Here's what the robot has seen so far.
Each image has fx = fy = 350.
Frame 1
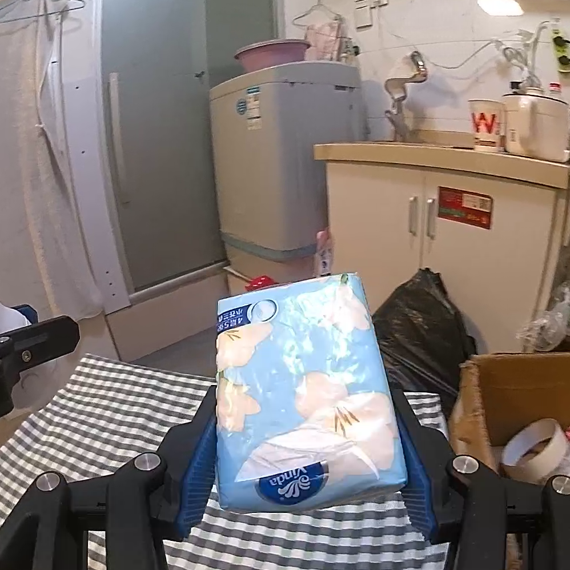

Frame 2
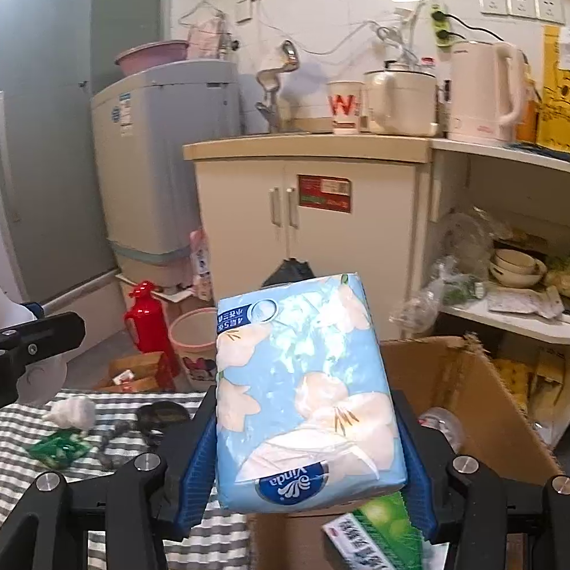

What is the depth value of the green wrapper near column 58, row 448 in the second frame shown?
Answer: 0.319 m
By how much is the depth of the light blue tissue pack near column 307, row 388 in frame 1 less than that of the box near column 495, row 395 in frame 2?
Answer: 0.202 m
